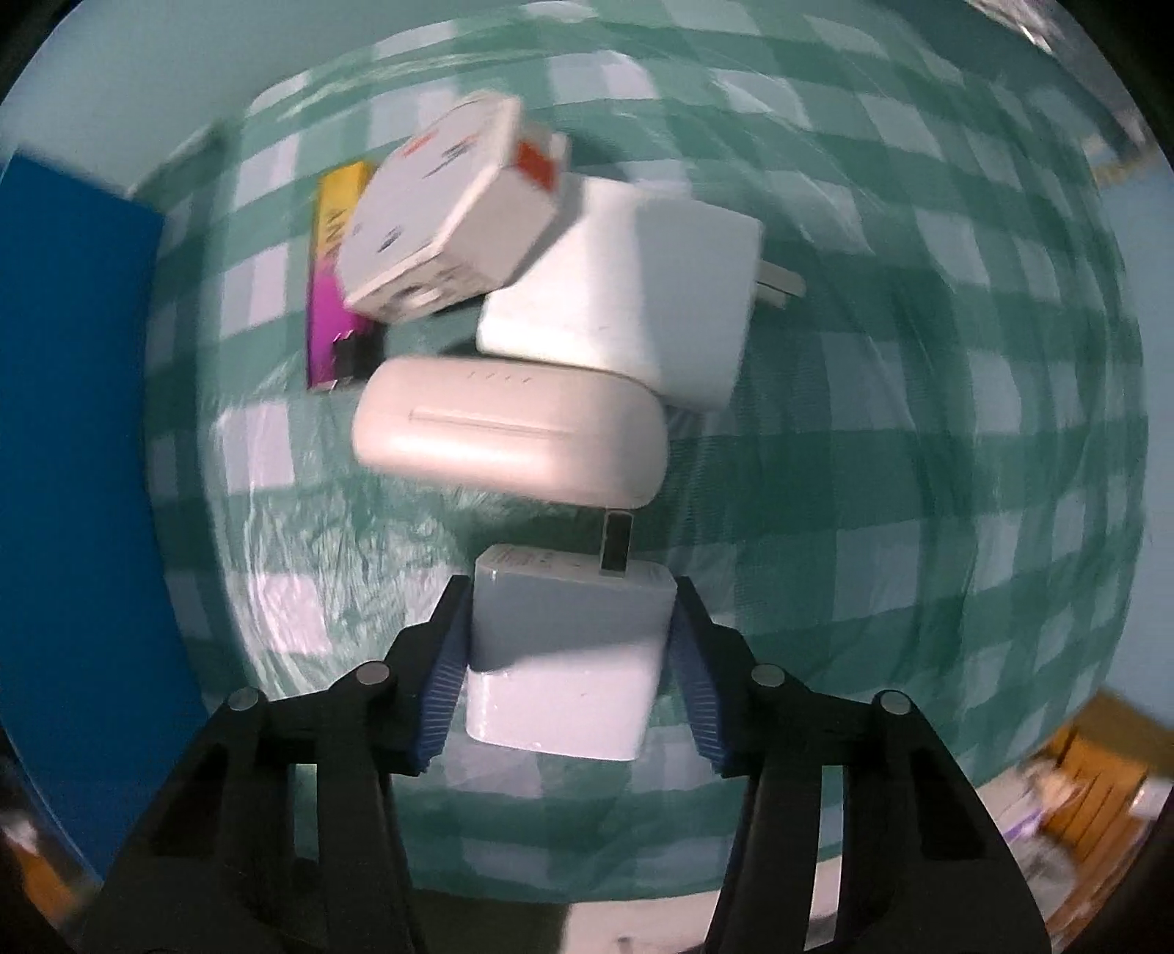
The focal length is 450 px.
[request] From this photo, how wide is the white case? [meters] Leave out the unit.
[reply] 0.026
[request] Estimate how far the white charger block near (566, 653) lies from the white case near (506, 441) in the physical scene. [meters] Leave out the unit.
[reply] 0.051
[request] Let me know the depth of the white charger block. [meters] Leave out the unit.
[reply] 0.099
